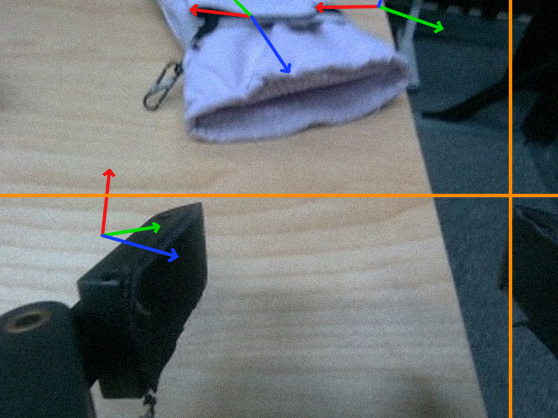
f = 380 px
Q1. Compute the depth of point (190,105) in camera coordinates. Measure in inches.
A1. 6.8 inches.

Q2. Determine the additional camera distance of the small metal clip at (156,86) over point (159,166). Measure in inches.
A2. 1.5 inches.

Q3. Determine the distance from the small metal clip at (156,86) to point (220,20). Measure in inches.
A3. 2.0 inches.

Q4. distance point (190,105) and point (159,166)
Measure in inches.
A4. 1.2 inches.

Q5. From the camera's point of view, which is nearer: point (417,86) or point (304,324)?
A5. Point (304,324).

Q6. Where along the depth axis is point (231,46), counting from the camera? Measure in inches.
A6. 7.3 inches.

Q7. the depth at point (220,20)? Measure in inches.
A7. 7.6 inches.

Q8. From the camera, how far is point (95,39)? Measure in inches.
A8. 9.9 inches.

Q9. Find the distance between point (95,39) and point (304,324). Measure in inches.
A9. 9.0 inches.

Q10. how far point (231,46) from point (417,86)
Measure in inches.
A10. 50.3 inches.

